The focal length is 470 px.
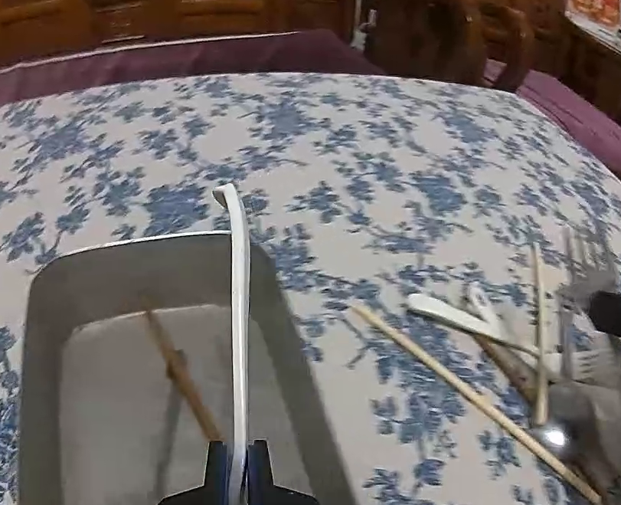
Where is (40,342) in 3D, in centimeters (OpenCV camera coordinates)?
(-13.0, 4.0, 19.9)

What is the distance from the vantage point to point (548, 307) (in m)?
0.328

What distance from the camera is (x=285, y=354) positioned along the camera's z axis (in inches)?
9.16

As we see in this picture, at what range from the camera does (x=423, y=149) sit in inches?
18.89

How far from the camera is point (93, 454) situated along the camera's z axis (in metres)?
0.192

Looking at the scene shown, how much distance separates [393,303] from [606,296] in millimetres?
140

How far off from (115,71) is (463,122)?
2.248ft

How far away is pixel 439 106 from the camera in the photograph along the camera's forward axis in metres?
0.590

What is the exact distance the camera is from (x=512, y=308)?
1.043 ft

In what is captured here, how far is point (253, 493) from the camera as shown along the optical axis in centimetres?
9.1

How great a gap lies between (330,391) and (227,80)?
44.1cm

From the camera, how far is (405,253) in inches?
13.50

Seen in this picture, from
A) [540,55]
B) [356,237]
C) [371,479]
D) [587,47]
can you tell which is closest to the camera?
[371,479]

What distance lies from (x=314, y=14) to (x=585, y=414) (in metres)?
1.173

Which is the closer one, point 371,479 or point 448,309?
point 371,479

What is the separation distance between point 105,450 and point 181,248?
0.112 m

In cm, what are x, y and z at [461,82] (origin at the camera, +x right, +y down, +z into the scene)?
(27.4, -31.0, 77.9)

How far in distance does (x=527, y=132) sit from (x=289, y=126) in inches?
13.79

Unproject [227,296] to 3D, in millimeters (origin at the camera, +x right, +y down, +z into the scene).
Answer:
(-48, 26, 272)

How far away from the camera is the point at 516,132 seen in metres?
0.585

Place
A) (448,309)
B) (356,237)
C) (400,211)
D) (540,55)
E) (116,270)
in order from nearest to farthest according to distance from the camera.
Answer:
(116,270)
(448,309)
(356,237)
(400,211)
(540,55)

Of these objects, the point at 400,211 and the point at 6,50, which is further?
the point at 6,50

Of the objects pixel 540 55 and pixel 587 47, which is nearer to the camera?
pixel 587 47
